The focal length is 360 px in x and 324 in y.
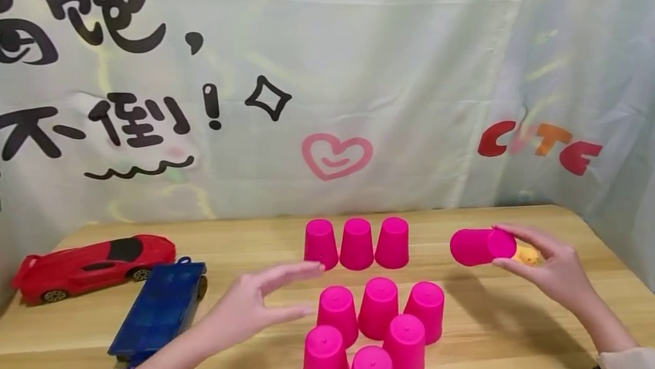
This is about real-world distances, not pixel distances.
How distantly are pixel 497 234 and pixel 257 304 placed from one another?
30.4cm

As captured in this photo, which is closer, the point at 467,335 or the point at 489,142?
the point at 467,335

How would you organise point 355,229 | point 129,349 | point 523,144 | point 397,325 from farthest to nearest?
point 523,144 → point 355,229 → point 129,349 → point 397,325

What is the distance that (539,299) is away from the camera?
546mm

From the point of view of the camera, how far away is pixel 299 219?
0.753 metres

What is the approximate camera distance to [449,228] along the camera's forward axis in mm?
683

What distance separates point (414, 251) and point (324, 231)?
6.89 inches

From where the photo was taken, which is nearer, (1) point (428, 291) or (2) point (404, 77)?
(1) point (428, 291)

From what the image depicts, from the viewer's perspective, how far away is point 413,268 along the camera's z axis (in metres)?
0.608

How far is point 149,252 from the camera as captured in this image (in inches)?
25.00

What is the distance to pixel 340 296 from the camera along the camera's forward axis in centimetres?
47.9

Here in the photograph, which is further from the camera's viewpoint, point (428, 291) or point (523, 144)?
point (523, 144)

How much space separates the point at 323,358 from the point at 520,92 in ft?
1.755

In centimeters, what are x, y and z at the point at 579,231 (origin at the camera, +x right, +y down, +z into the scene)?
(47.4, 9.8, 64.5)

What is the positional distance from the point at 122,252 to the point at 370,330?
416mm

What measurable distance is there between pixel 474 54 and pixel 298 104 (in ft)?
0.933

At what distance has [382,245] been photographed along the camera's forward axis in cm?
61.2

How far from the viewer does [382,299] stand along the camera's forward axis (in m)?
0.473

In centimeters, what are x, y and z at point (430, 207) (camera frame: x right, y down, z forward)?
(21.2, 5.1, 72.9)

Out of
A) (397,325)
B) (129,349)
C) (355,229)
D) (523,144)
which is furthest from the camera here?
(523,144)

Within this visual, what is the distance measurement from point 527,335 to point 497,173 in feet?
1.057

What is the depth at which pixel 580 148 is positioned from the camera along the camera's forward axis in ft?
2.045

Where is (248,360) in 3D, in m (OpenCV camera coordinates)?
(-0.098, 0.247, 0.490)
